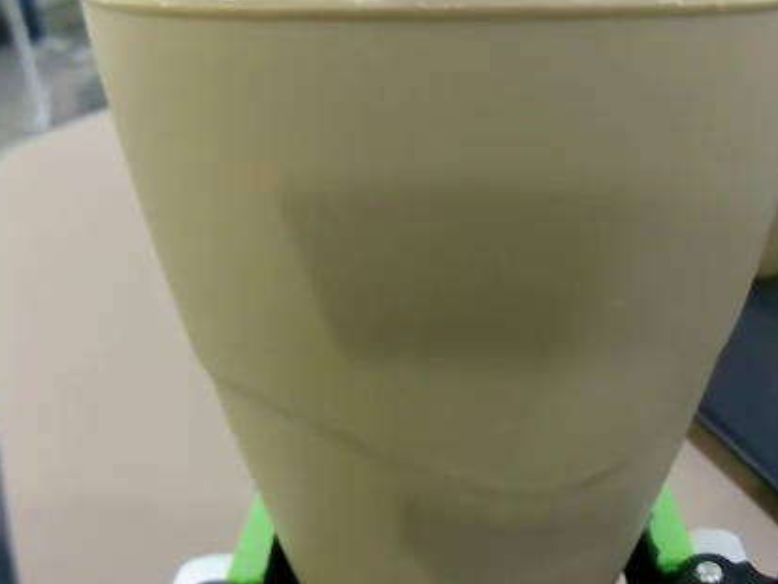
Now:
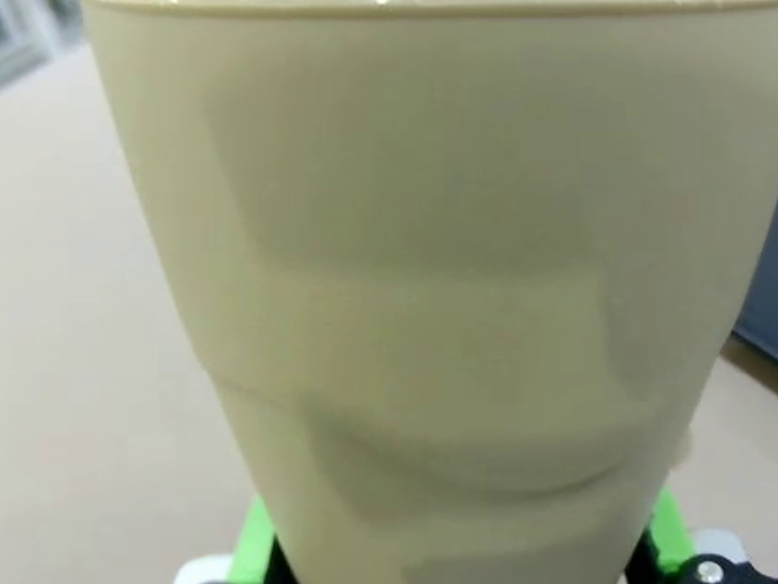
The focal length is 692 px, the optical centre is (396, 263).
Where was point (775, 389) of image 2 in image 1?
[757, 506]
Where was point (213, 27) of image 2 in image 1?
on the gripper
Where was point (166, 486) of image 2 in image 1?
[217, 508]
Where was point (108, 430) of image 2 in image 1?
[171, 450]
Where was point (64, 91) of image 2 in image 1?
hidden
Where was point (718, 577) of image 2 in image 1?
on the gripper
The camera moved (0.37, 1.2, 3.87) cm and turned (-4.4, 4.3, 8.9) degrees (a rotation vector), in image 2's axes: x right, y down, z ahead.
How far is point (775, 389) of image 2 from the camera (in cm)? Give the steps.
In image 1: (757, 506)
Lens distortion: too large to triangulate
Depth by eye ≈ 22.0 cm
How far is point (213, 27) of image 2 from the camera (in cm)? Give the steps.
In image 1: it moves with the camera, so can't triangulate
Depth by eye ≈ 4.6 cm
